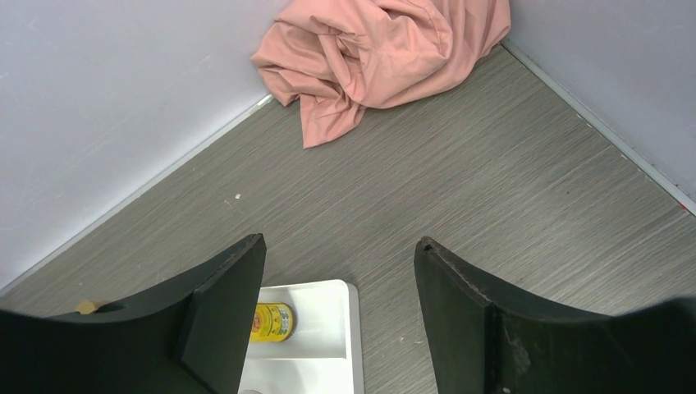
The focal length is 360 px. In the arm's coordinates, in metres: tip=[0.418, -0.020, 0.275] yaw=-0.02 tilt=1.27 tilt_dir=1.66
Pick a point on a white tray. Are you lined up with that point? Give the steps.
White tray: pixel (310, 364)
Where the gripper would land if lowered straight down: (418, 303)
Error right in the picture ≈ -0.122 m
Error up in the picture ≈ -0.061 m
Picture right, in the arm's axes = (cos(yaw), sin(yaw)) = (cos(-0.02), sin(-0.02)) = (1.000, -0.020)
Picture up, in the arm's axes = (-sin(yaw), cos(yaw)) = (0.020, 1.000)
Move = error right × picture right + error up × picture up = -0.122 × (1.000, -0.020) + (-0.061) × (0.020, 1.000) = (-0.123, -0.059) m
Goal = tip + move = (0.418, -0.020) + (-0.123, -0.059) = (0.295, -0.079) m
Length of the move = √((-0.123)² + (-0.059)²) = 0.136 m
Lined up (within 0.02 m)? 0.136 ≥ 0.02, so no
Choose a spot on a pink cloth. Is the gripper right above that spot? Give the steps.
Pink cloth: pixel (351, 55)
Where the gripper would land if lowered straight down: (418, 303)
Error right in the picture ≈ -0.049 m
Error up in the picture ≈ 0.291 m
Picture right, in the arm's axes = (cos(yaw), sin(yaw)) = (cos(-0.02), sin(-0.02)) = (1.000, -0.020)
Picture up, in the arm's axes = (-sin(yaw), cos(yaw)) = (0.020, 1.000)
Move = error right × picture right + error up × picture up = -0.049 × (1.000, -0.020) + 0.291 × (0.020, 1.000) = (-0.043, 0.292) m
Goal = tip + move = (0.418, -0.020) + (-0.043, 0.292) = (0.375, 0.272) m
Length of the move = √((-0.043)² + 0.292²) = 0.295 m
Lined up (within 0.02 m)? 0.295 ≥ 0.02, so no
